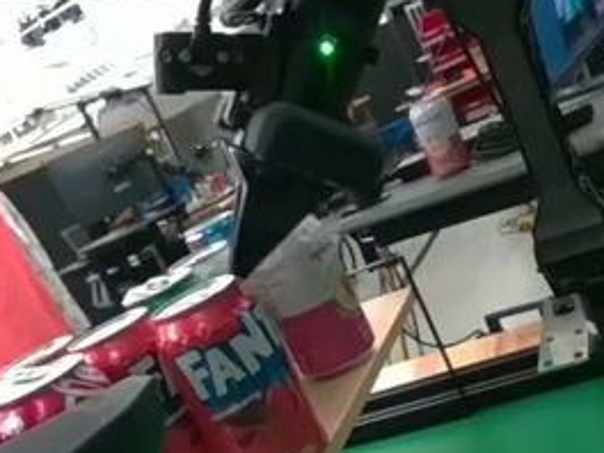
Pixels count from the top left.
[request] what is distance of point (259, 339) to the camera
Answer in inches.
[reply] 16.6 in
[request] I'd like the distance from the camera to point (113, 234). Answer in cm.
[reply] 397.2 cm
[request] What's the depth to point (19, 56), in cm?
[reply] 489.2 cm
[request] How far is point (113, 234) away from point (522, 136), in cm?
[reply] 352.9 cm
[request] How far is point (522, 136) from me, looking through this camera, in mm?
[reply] 650 mm
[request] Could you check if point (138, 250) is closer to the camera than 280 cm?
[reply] no
